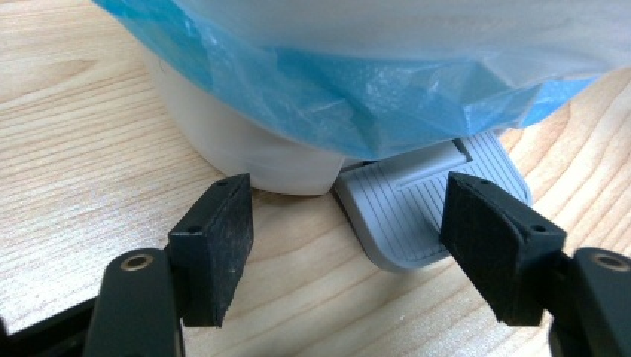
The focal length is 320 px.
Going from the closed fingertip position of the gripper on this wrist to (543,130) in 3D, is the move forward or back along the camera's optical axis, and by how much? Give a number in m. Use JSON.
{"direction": "forward", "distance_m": 0.047}

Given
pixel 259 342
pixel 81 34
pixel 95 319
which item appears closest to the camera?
pixel 95 319

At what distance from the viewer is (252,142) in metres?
0.095

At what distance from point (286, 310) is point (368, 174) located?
52 millimetres

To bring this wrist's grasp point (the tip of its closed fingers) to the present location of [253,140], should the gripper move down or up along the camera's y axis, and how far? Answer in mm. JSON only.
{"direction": "up", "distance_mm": 19}

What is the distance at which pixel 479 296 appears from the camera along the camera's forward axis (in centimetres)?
10.9

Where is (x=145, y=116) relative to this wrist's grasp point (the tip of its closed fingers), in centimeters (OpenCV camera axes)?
(-7.6, -3.2, 1.3)

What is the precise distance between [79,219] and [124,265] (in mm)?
56

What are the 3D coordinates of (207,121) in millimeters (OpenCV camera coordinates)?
(-32, -17, 96)

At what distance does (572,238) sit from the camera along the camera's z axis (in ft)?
0.420

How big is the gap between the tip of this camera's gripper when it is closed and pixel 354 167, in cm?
1.2

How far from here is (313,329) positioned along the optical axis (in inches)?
3.76

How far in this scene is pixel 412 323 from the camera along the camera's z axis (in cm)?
10.1

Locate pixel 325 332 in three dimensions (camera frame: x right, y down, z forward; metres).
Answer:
(0.003, 0.046, 0.095)

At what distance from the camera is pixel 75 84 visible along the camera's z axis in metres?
0.129

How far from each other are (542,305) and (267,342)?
69 millimetres

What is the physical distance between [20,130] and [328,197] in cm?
11.3

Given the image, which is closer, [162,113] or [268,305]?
[268,305]

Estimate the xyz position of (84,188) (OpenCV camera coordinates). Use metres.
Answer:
(-0.077, 0.003, 0.107)

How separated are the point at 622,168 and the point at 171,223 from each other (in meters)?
0.201

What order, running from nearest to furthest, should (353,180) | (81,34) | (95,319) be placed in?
(95,319) → (353,180) → (81,34)

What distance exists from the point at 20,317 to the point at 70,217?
1.15 inches

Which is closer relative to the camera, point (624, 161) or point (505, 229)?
point (505, 229)

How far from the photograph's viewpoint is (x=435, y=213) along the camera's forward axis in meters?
0.109

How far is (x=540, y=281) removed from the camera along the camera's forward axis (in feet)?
0.206

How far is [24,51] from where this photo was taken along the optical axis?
13.3cm

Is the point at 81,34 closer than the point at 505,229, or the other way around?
the point at 505,229
